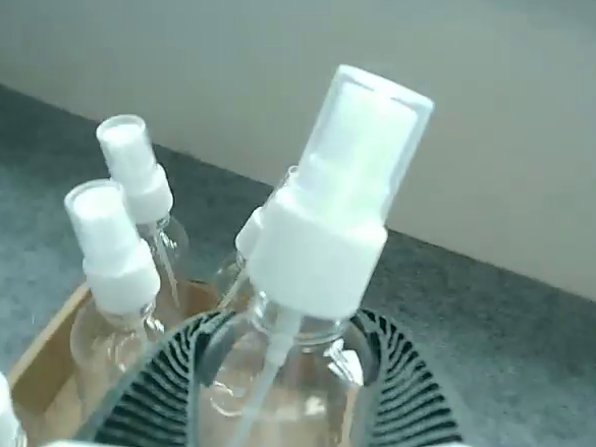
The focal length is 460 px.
Quick one: depth of the spot at pixel (x=454, y=172)?
37.1 cm

Please report the distance between the lens and the spot at pixel (x=429, y=35).
31.9 cm

Let me check the distance from the spot at pixel (x=454, y=172) to the spot at pixel (x=9, y=238).
32.9 cm

Is the spot at pixel (x=9, y=238) or the spot at pixel (x=418, y=151) the nearer one?
The spot at pixel (x=9, y=238)

What's the camera depth reading for the spot at pixel (x=562, y=210)?
36.3 cm

Distance from camera to the spot at pixel (x=25, y=314): does it exceed 10 cm?
Yes

